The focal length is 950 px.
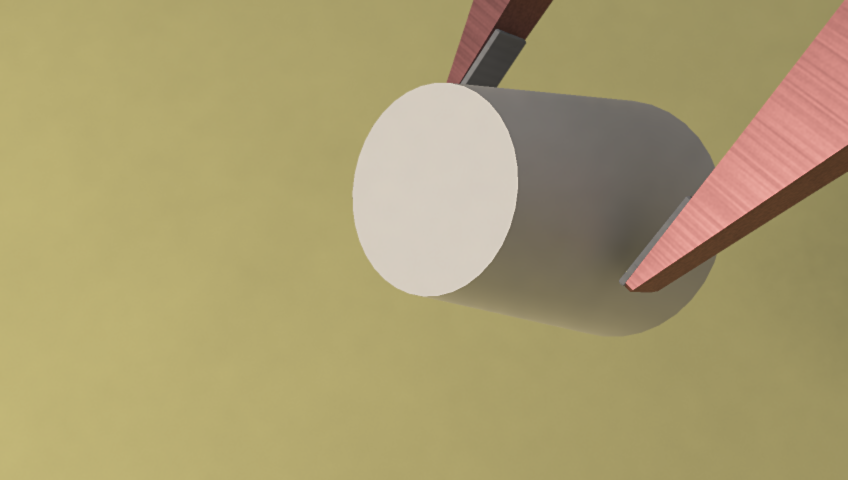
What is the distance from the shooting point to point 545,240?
0.205 m

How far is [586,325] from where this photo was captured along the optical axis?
24.9cm

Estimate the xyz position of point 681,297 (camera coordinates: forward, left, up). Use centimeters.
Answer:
(25.2, -6.8, -1.5)

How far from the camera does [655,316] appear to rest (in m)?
0.254

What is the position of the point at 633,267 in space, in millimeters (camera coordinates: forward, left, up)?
(215, -48, -6)

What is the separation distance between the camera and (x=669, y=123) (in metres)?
0.253

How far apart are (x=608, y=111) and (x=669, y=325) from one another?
7.37 inches

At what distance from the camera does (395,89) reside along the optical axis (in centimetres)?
47.4

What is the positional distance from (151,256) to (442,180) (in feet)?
0.858

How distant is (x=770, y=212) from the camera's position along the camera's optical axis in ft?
0.671

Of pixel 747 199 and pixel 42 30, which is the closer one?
pixel 747 199

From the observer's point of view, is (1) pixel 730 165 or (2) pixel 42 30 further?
(2) pixel 42 30

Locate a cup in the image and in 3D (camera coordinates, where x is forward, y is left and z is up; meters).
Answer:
[527, 202], at (0.198, -0.022, 0.008)

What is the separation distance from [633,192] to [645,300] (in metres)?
0.034

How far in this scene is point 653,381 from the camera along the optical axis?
389mm

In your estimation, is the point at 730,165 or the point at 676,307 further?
the point at 676,307

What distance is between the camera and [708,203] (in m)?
0.204

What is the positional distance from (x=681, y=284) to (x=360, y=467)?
0.590 feet
